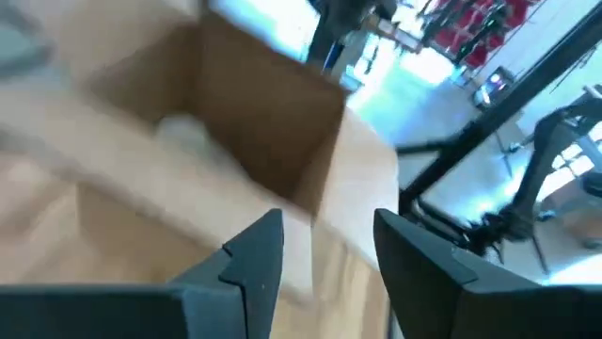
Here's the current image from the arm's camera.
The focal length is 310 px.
- distance camera to the spot at column 540, row 232: 2552 millimetres
- the spot at column 213, row 266 z distance from camera: 65 millimetres
- the spot at column 254, row 247 range from camera: 75 millimetres
- more remote of the spot at column 152, row 273 and the spot at column 446, row 104: The spot at column 446, row 104
- distance from the spot at column 213, row 266 to the spot at column 322, row 282: 543 millimetres
- additional distance the spot at column 473, row 93 beyond the spot at column 322, row 282: 3434 millimetres
